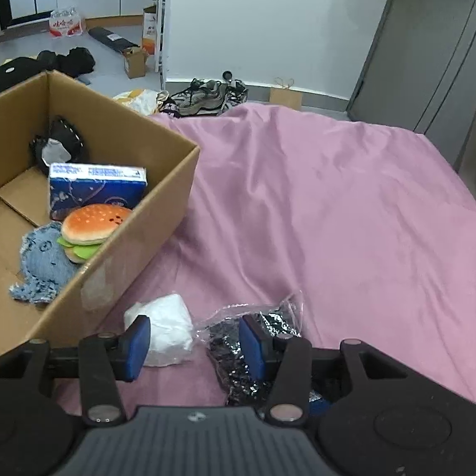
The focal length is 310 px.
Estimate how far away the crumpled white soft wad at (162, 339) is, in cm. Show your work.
True span ≈ 4.2 cm
Endpoints: (153, 300), (169, 365)
Span in pixels = √((169 − 153)² + (365 − 300)²) = 67 px
Distance = focal length × true span / span in pixels = 310 × 4.2 / 67 = 19.4 cm
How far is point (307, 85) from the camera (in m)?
1.17
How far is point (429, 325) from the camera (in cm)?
20.5
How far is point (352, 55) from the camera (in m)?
1.02
